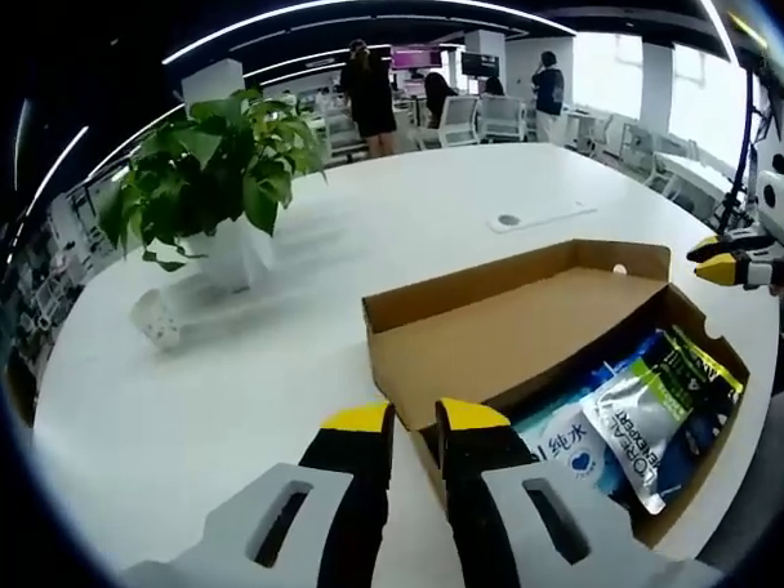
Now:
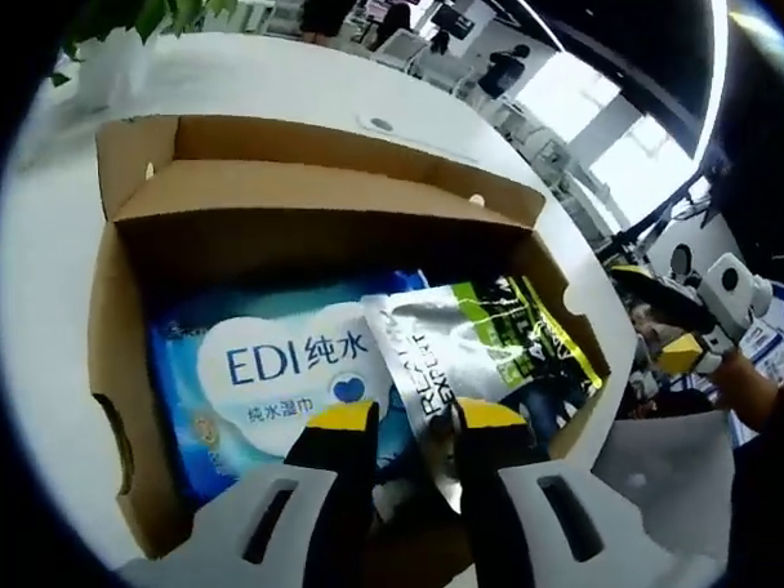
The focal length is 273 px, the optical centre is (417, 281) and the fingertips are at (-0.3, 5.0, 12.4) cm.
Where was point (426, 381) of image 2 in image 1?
[628, 439]
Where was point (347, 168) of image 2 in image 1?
[514, 288]
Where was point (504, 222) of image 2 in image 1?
[650, 292]
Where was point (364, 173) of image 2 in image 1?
[525, 287]
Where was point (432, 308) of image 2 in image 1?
[622, 389]
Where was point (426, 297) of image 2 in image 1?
[616, 383]
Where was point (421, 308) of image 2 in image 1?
[615, 392]
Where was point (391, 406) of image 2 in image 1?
[606, 462]
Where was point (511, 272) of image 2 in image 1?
[664, 326]
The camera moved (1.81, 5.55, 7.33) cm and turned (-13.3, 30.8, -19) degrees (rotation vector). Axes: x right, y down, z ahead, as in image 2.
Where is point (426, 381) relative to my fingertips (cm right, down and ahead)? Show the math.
In image 1: (628, 439)
Lens distortion: too large to triangulate
Estimated depth ≈ 12.6 cm
Right of the camera ≈ 0.4 cm
Down from the camera ≈ 4.8 cm
From the fingertips = (right, down, depth) - fingertips = (0.4, 4.8, 12.6) - (-0.3, 5.0, 12.4) = (0.7, -0.2, 0.2) cm
Between the fingers? yes
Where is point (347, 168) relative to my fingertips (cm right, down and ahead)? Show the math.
In image 1: (514, 288)
Lens distortion: too large to triangulate
Estimated depth ≈ 25.3 cm
Right of the camera ≈ -7.1 cm
Down from the camera ≈ -11.5 cm
From the fingertips = (right, down, depth) - fingertips = (-7.1, -11.5, 25.3) - (-0.3, 5.0, 12.4) = (-6.8, -16.5, 12.9) cm
Between the fingers? no
